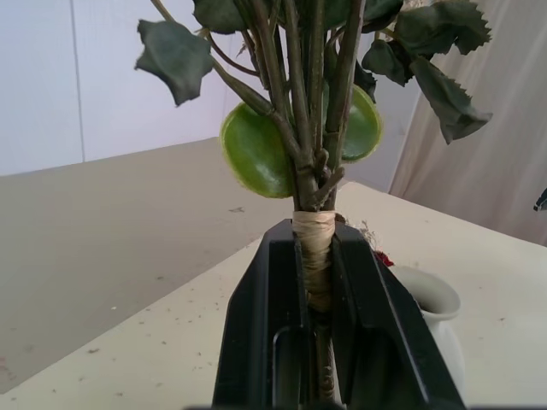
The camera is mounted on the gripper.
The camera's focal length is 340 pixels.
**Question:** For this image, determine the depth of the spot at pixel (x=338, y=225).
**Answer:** About 91 mm from the camera.

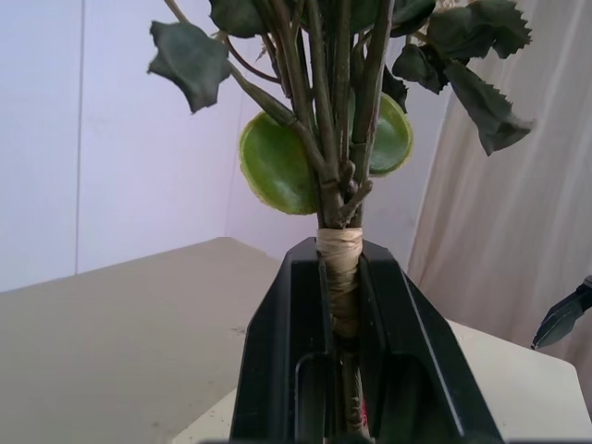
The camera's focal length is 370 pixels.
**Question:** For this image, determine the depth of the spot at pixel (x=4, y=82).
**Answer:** About 484 mm from the camera.

